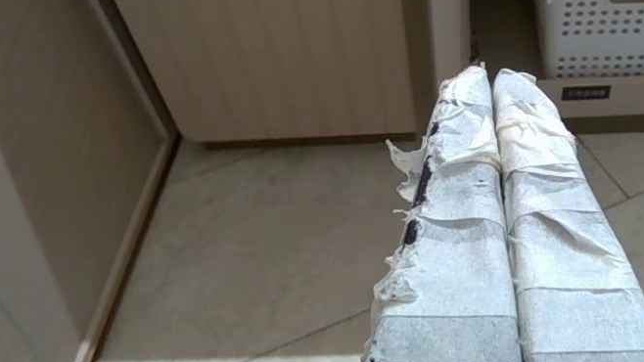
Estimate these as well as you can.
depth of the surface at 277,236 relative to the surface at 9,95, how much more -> 22.1 centimetres
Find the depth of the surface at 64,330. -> 82.4 centimetres
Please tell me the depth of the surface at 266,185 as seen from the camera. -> 101.7 centimetres
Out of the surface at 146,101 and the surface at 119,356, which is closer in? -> The surface at 119,356
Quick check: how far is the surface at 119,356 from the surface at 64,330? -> 8.6 centimetres
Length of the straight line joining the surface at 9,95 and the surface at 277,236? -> 38.3 centimetres
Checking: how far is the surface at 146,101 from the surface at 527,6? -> 61.6 centimetres
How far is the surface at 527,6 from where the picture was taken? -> 98.7 centimetres
